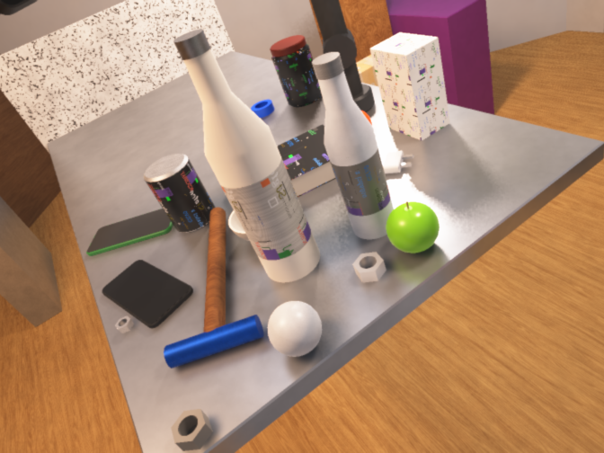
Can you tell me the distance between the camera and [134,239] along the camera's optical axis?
77.2 centimetres

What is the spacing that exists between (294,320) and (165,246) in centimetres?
36.0

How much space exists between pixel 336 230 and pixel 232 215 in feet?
0.519

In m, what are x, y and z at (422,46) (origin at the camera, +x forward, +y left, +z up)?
(0.658, -0.176, 0.263)

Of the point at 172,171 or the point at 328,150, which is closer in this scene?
the point at 328,150

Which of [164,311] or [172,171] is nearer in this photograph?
[164,311]

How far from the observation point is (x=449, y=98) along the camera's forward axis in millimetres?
2362

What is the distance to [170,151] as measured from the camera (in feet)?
3.427

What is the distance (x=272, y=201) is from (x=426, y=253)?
193mm

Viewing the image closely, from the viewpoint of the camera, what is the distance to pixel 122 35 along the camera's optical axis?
4.592 feet

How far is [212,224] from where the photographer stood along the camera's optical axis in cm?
69.4

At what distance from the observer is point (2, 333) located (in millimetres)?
2433

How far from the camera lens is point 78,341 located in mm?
2174

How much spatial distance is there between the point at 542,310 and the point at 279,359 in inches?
51.62

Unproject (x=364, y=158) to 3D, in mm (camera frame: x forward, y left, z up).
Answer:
(518, -72, 78)

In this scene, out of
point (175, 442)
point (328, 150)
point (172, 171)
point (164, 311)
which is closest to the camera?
point (175, 442)

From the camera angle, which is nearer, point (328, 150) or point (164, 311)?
point (328, 150)

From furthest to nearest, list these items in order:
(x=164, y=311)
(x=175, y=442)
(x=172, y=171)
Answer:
(x=172, y=171), (x=164, y=311), (x=175, y=442)

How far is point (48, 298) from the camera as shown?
234.6 centimetres

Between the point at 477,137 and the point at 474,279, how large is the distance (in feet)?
3.676

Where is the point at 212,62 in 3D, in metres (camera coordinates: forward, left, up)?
(0.440, 0.086, 0.158)

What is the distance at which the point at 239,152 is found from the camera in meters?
0.467

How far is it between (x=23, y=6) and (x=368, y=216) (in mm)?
664
